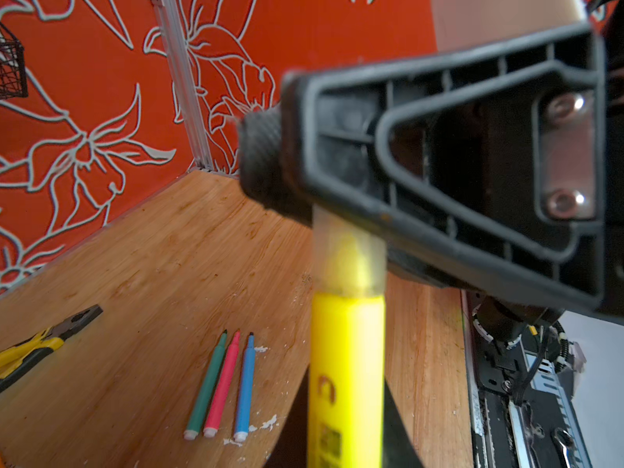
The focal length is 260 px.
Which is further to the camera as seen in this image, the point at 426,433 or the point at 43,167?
the point at 43,167

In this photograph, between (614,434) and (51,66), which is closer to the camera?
(614,434)

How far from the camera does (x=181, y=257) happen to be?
1.723 ft

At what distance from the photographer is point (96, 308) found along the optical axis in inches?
16.96

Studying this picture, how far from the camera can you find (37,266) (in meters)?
0.53

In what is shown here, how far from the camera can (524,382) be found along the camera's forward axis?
33.6 cm

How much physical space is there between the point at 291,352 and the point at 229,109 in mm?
599

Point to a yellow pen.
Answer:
[346,376]

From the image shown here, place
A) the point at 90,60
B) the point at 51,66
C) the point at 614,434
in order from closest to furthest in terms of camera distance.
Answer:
the point at 614,434 → the point at 51,66 → the point at 90,60

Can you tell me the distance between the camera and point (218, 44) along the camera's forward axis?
62.1cm

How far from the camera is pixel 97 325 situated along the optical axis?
16.80 inches

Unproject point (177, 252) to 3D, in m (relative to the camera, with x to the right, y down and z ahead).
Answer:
(-0.254, 0.032, 0.534)

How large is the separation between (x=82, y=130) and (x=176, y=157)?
22.3 cm

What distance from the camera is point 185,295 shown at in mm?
462

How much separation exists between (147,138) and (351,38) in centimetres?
51.7

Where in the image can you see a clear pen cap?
(350,256)

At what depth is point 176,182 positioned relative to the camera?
2.349 ft

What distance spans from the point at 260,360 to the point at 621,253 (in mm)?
391

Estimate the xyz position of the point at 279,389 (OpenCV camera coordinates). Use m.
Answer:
(-0.039, 0.188, 0.354)
